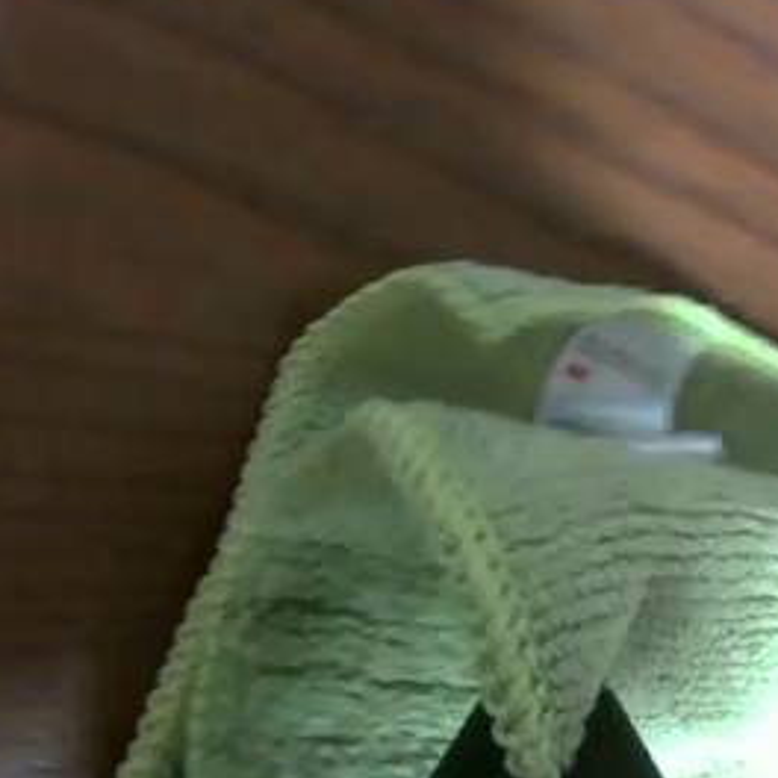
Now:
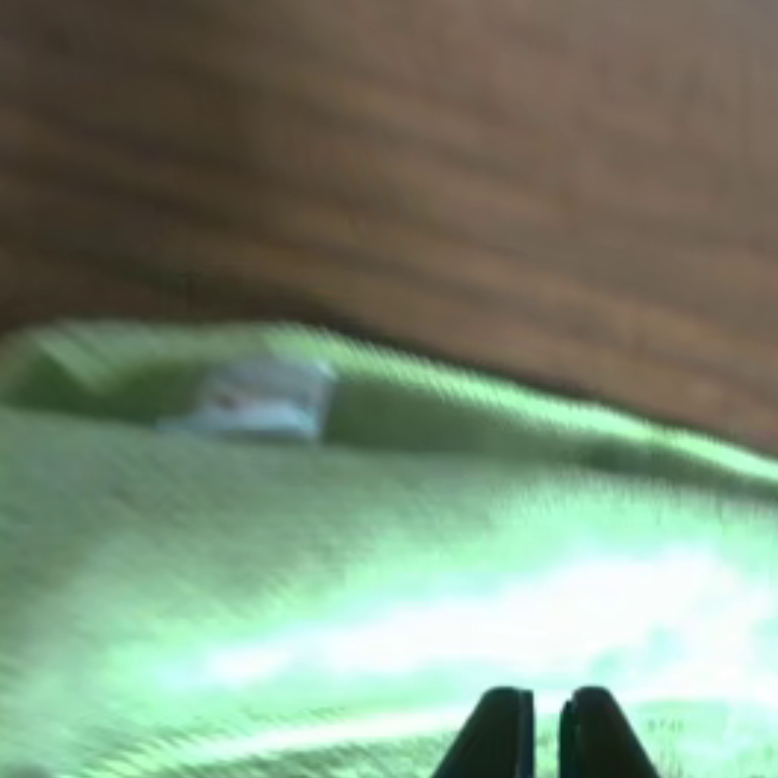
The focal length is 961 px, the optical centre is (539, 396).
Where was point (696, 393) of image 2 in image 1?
out of view
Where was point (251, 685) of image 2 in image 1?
hidden
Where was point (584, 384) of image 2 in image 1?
out of view
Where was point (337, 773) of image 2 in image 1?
out of view
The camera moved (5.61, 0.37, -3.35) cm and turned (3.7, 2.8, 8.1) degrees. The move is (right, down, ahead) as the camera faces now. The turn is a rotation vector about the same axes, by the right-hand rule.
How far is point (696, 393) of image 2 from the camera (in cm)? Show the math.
Same point in image 1: out of view, so can't triangulate
Estimated depth ≈ 26.7 cm
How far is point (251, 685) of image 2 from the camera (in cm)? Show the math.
Same point in image 1: hidden, so can't triangulate
Estimated depth ≈ 16.1 cm
